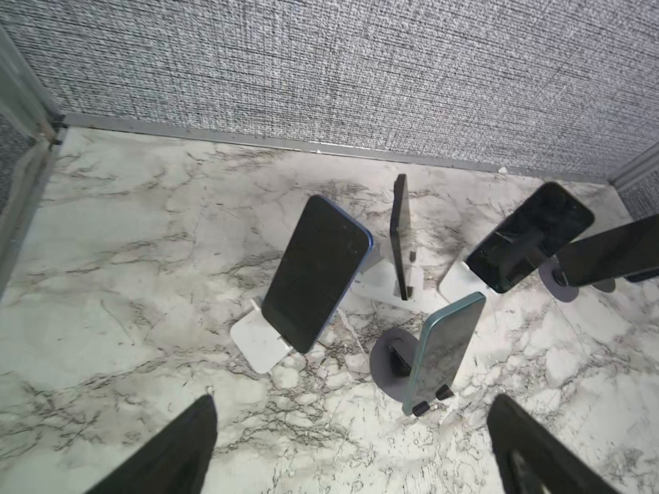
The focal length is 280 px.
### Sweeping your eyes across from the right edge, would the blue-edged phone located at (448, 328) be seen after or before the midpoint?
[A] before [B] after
A

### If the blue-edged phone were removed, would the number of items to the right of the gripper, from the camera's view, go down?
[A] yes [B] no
A

